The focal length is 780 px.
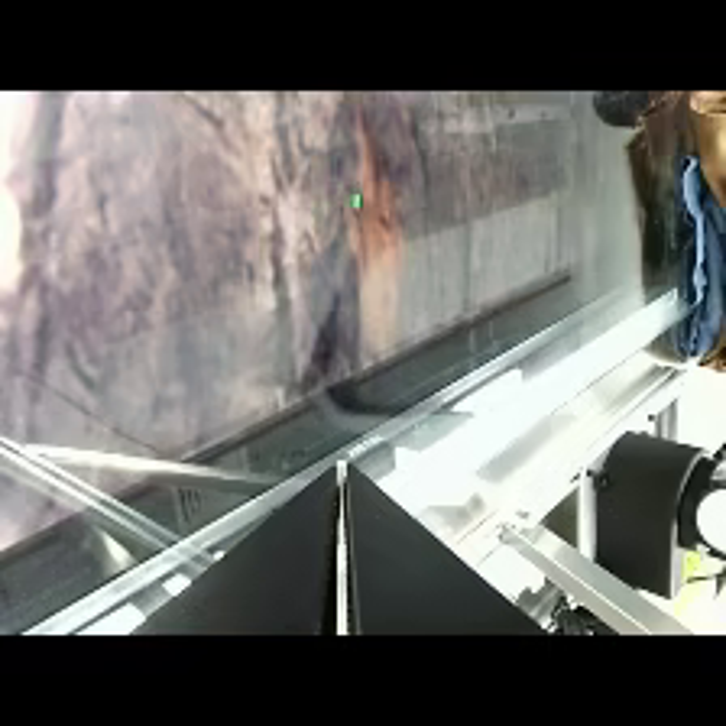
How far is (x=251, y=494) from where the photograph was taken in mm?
459

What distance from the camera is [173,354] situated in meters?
0.411

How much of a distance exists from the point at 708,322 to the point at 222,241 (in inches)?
24.73

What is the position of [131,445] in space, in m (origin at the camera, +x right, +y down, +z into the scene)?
(-0.107, 0.036, 0.402)

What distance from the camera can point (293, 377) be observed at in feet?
1.544

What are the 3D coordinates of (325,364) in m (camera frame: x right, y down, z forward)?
(-0.008, -0.007, 0.486)

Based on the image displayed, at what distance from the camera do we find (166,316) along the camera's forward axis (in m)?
0.404

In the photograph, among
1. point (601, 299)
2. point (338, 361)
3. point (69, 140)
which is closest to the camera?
point (69, 140)

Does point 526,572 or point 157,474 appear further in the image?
point 526,572

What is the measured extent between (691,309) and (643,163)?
0.196m

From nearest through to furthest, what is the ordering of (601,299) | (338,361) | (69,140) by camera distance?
(69,140)
(338,361)
(601,299)

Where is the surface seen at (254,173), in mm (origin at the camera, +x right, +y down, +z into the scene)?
(-46, -110, 423)

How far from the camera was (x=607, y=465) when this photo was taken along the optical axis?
0.706 m

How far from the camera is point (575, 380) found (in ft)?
2.218

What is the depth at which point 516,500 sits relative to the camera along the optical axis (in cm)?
63.3

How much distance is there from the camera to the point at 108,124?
0.361m

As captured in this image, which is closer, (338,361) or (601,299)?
(338,361)

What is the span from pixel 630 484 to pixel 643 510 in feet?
0.081

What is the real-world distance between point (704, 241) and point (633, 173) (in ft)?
0.445

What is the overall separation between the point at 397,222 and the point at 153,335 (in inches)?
7.35

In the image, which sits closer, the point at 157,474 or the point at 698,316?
the point at 157,474

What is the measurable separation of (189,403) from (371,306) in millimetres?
143

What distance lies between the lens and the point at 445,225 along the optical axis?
538mm
